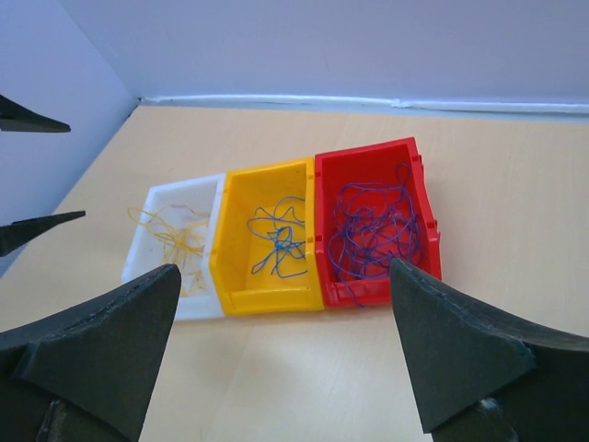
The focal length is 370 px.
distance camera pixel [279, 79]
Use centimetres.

63.9 cm or so.

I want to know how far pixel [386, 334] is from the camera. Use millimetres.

Somewhere near 384 mm.

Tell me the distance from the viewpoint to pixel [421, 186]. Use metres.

Close to 0.378 m.

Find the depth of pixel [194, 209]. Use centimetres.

52.1 cm, roughly.

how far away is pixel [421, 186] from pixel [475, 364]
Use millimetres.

I get 321 mm.

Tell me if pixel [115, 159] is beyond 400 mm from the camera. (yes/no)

Yes.

